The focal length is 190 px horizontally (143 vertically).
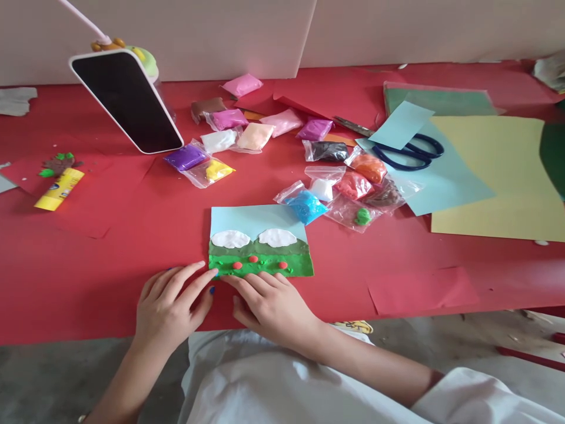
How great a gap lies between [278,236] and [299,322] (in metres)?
0.142

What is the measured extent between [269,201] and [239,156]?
129 millimetres

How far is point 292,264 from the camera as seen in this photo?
0.942ft

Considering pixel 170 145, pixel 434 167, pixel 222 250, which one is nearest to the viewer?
pixel 222 250

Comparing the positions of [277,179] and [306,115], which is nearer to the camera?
[277,179]

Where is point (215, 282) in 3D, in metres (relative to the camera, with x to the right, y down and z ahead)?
(-0.091, 0.129, 0.248)

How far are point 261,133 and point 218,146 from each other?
8.2 centimetres

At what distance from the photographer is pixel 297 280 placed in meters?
0.277

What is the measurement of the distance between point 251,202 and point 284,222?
69 mm

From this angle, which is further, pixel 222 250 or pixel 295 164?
pixel 295 164

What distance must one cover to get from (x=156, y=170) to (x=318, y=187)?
11.13 inches

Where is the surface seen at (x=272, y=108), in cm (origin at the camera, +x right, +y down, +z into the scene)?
(-2.2, -27.4, 38.7)

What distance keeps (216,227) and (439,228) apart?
1.152 ft

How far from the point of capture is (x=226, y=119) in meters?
0.336

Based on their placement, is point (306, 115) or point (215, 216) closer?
point (215, 216)

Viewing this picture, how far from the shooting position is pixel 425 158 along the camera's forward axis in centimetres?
37.6

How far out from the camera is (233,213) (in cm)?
29.9

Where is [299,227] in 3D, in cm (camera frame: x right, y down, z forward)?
(2.5, 3.3, 30.8)

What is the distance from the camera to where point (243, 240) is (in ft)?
0.949

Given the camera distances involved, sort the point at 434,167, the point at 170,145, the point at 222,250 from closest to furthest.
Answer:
the point at 222,250 → the point at 170,145 → the point at 434,167

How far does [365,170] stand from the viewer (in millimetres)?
343

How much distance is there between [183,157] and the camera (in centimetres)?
30.5

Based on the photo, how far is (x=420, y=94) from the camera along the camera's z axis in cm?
42.9
